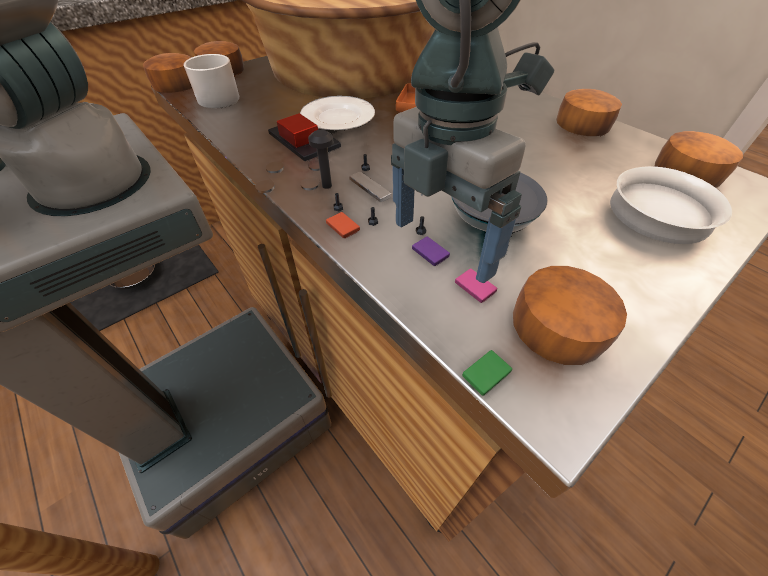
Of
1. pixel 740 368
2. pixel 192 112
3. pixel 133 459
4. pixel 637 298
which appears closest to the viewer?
pixel 637 298

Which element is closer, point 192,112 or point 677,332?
point 677,332

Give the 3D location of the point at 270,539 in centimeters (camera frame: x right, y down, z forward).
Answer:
(-31.7, 70.2, 103.3)

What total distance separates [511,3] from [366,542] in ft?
3.938

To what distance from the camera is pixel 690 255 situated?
1.650ft

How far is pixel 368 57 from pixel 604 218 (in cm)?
55.0

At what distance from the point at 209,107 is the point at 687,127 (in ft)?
8.871

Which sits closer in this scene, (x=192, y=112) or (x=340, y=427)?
(x=192, y=112)

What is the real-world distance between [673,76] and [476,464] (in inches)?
107.53

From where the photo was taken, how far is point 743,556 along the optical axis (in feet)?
3.319

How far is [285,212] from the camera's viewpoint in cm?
56.1

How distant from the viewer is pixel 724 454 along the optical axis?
3.883 feet

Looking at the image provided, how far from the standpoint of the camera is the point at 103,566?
798mm

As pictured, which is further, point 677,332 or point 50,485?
point 50,485

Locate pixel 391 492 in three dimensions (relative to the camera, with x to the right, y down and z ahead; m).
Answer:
(0.023, 0.614, 1.110)

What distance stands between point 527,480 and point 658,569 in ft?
1.208

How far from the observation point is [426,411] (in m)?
0.546

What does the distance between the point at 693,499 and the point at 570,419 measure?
1164 mm

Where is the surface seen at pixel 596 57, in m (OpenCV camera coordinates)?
(1.391, -1.509, 2.422)

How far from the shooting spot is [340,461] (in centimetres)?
116.6

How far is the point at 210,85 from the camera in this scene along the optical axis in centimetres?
75.0

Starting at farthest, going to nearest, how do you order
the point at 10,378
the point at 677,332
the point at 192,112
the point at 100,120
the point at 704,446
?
the point at 704,446 → the point at 192,112 → the point at 10,378 → the point at 100,120 → the point at 677,332

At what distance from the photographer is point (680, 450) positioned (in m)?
1.191
